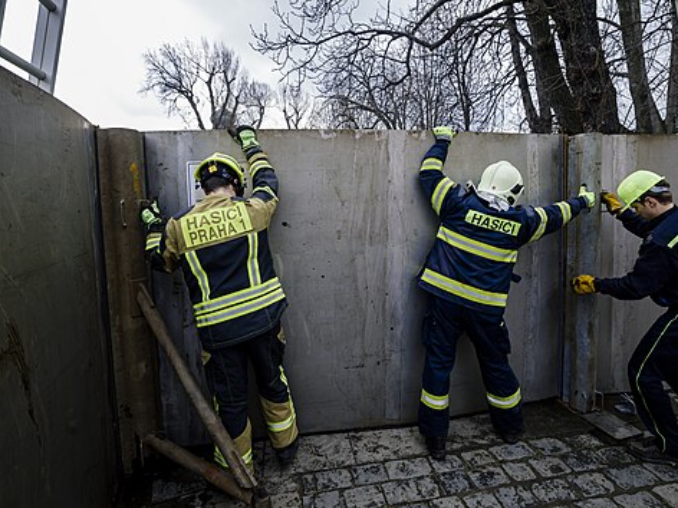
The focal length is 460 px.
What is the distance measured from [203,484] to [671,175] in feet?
14.0

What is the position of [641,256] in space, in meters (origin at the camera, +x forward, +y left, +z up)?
(3.00, -2.00, -0.02)

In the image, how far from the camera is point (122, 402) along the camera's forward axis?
306 cm

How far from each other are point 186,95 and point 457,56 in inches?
1142

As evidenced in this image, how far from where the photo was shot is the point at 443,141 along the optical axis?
3.29 meters

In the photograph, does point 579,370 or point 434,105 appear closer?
point 579,370

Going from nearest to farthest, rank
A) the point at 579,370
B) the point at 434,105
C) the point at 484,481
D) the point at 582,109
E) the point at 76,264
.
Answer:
the point at 76,264, the point at 484,481, the point at 579,370, the point at 582,109, the point at 434,105

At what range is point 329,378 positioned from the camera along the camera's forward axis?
11.4 feet

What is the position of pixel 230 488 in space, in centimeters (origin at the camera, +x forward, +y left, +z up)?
(259, 60, -130)

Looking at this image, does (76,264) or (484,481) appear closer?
(76,264)

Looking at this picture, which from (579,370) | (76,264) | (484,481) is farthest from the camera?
(579,370)

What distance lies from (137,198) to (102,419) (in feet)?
4.42

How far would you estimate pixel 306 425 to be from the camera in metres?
3.47

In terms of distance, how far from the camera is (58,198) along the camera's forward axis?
7.40 feet

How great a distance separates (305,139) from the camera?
10.7 feet

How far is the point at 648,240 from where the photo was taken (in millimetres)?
2965

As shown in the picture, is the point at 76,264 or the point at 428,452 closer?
the point at 76,264

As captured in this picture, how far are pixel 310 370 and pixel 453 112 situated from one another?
8.01m

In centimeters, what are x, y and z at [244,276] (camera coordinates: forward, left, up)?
(278, 56, -13)

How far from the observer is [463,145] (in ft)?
11.4

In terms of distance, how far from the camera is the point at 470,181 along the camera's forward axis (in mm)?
3482

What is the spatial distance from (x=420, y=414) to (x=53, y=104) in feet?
9.46

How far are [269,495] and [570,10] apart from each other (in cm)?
646
